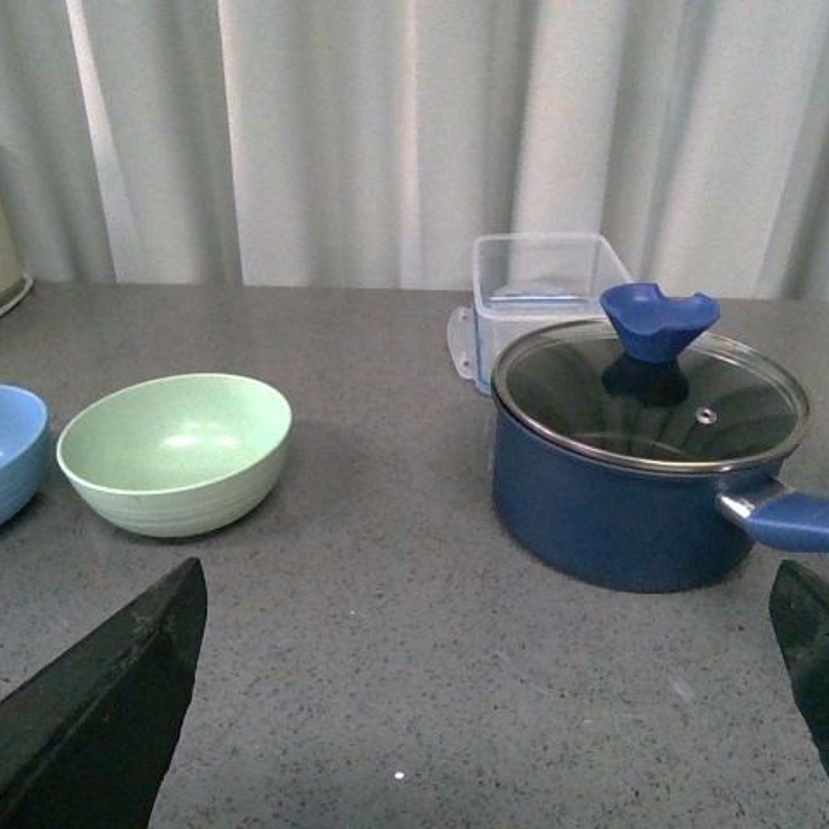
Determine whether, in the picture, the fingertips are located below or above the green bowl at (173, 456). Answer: below
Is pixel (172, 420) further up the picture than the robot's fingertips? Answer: yes
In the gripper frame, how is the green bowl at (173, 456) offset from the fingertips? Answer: left by 0.173 metres / down by 0.180 metres / forward by 0.310 metres
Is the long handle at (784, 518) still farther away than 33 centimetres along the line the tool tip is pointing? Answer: no
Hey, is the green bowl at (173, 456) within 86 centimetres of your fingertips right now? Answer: yes
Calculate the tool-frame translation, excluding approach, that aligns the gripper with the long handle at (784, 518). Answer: right by 0.151 metres / down by 0.115 metres
